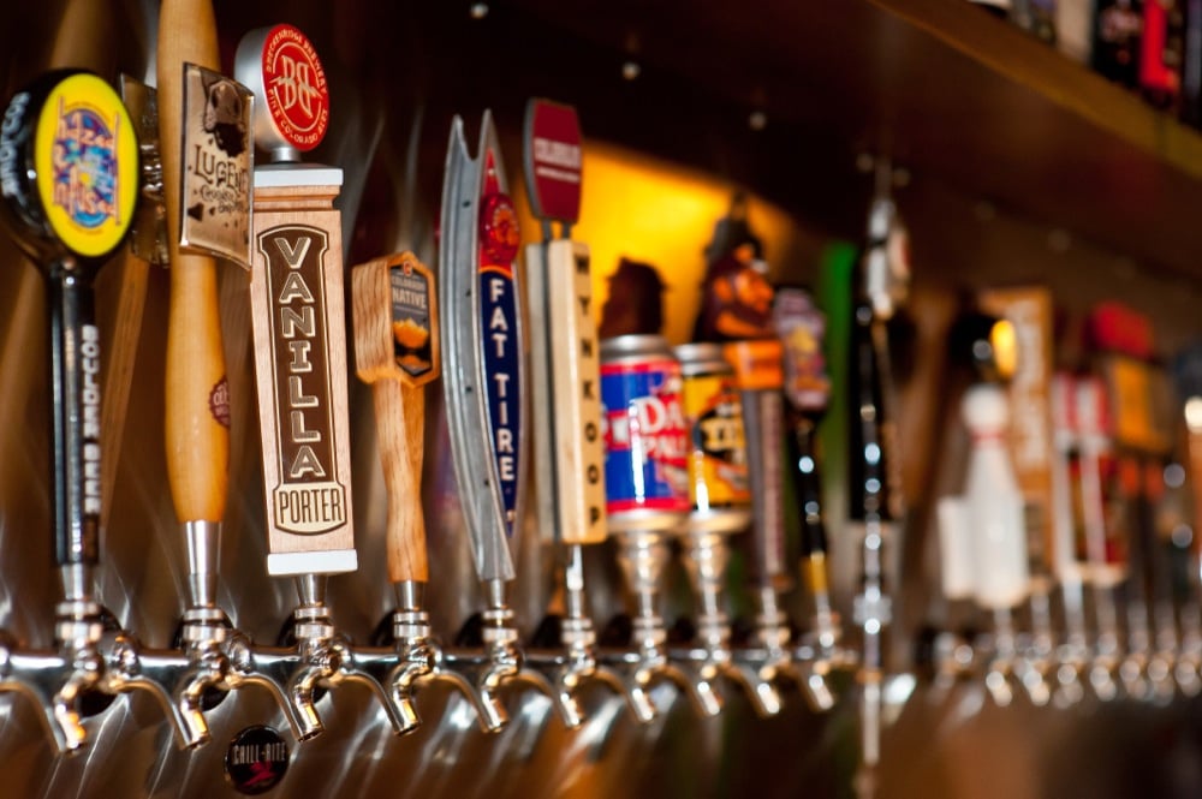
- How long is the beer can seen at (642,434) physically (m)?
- The estimated length of the beer can seen at (642,434) is 0.12m.
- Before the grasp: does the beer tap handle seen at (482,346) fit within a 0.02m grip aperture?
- No.
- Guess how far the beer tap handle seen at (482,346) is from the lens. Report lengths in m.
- The z-distance from the camera to the beer tap handle seen at (482,346) is 1.39m.
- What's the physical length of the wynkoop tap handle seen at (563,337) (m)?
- The length of the wynkoop tap handle seen at (563,337) is about 0.27m.
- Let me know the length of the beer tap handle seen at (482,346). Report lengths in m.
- Tip to tip, the beer tap handle seen at (482,346) measures about 0.27m.
